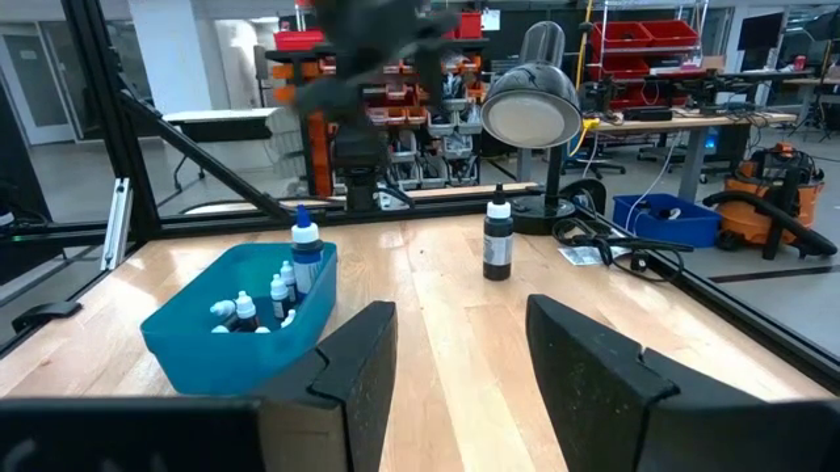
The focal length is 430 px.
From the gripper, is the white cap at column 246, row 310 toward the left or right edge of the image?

Left

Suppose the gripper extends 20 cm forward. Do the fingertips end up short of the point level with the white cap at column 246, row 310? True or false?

True

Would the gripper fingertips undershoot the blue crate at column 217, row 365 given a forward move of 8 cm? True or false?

True

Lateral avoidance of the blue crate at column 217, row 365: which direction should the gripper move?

Right

